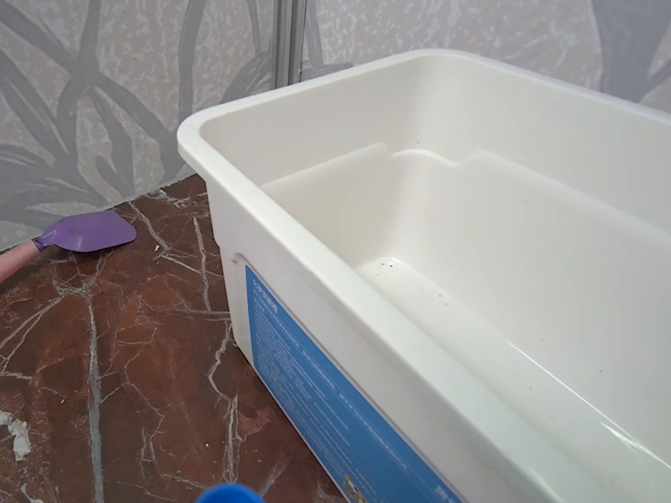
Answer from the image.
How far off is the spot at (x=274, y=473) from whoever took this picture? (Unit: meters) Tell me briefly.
The camera depth at the spot at (x=274, y=473) is 0.272m.

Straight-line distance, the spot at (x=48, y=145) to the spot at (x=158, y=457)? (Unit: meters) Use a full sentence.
Between the spot at (x=48, y=145) and the spot at (x=158, y=457), the distance is 0.388m.

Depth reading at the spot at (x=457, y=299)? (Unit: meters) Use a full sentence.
Along the camera's viewing axis, the spot at (x=457, y=299) is 0.405m out.

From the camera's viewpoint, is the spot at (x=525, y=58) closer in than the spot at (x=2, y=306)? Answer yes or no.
No

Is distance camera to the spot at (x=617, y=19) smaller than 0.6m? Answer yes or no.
Yes

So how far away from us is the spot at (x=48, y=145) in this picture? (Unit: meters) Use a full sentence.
Seen from the camera, the spot at (x=48, y=145) lies at a depth of 0.453m.

